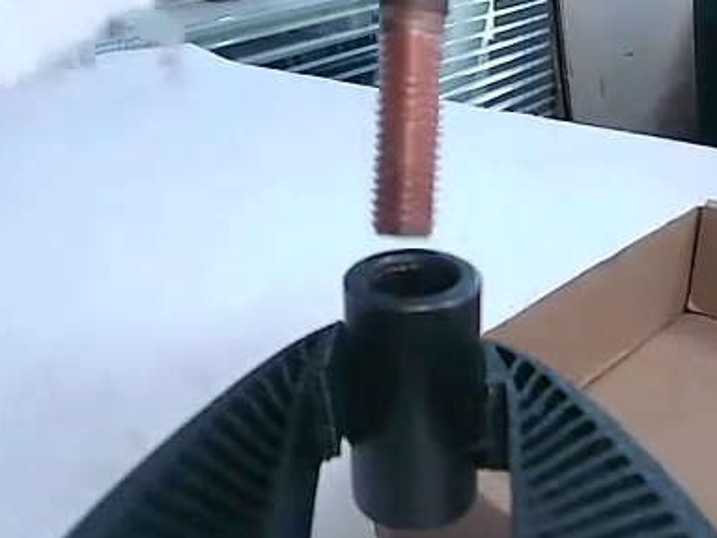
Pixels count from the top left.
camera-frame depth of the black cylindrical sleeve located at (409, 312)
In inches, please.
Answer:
approximately 4.2 in
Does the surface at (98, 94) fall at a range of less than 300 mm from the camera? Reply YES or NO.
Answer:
NO
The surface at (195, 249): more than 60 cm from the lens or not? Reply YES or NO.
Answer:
NO
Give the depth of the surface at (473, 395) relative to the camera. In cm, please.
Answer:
approximately 11.5 cm
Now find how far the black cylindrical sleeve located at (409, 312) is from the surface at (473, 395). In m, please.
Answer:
approximately 0.017 m
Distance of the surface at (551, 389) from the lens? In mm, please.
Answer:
approximately 108 mm
